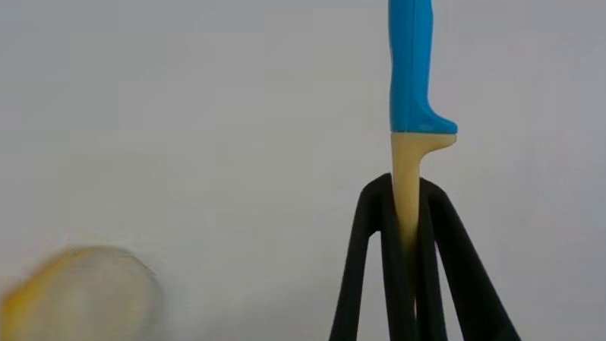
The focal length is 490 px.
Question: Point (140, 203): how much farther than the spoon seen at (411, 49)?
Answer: 135 mm.

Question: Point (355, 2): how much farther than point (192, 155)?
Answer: 45 mm.

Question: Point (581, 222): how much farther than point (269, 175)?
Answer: 45 mm.

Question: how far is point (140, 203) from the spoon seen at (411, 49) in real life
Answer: 172 mm.

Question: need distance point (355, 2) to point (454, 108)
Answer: 87 mm.

